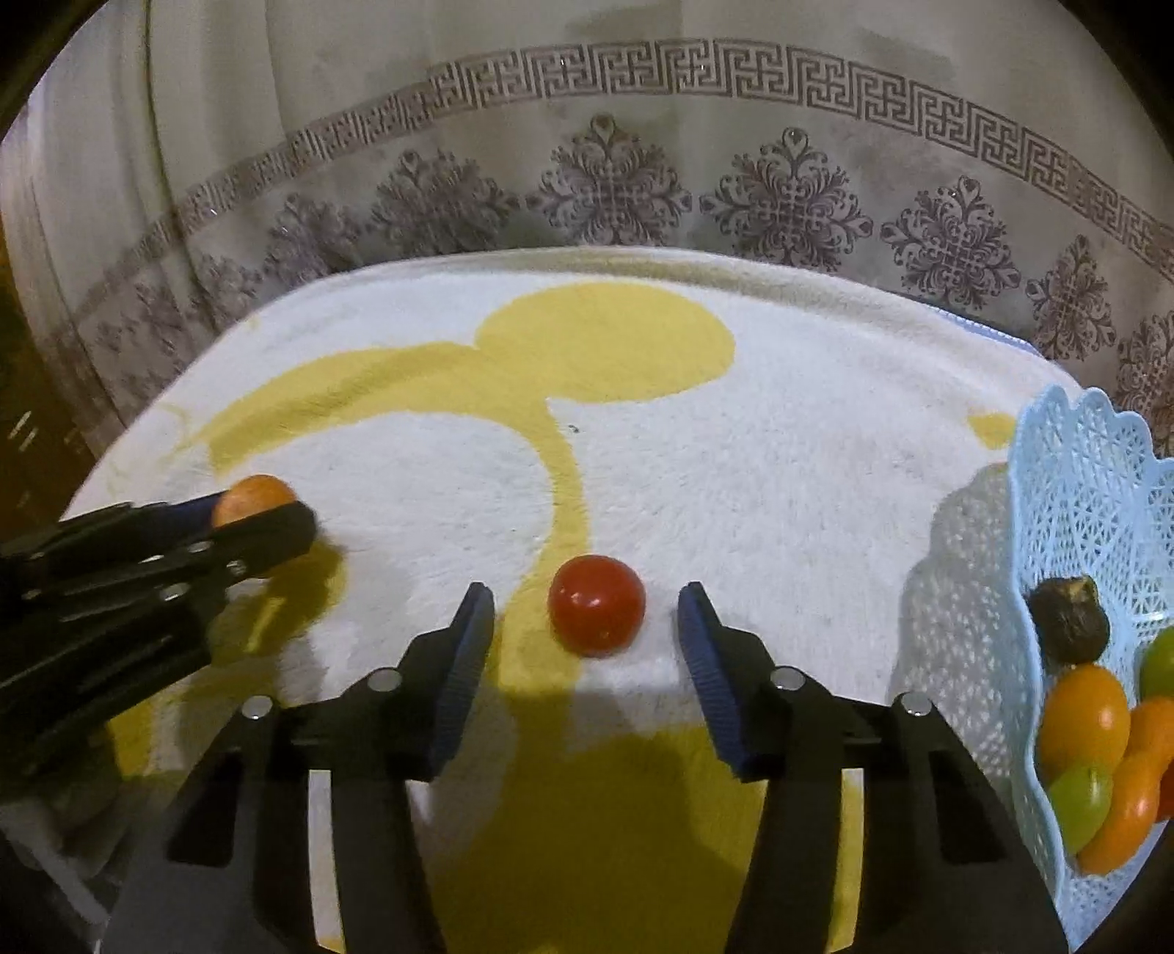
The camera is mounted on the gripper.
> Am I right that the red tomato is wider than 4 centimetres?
no
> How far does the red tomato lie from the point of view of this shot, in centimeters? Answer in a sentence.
The red tomato lies at roughly 11.5 centimetres from the camera.
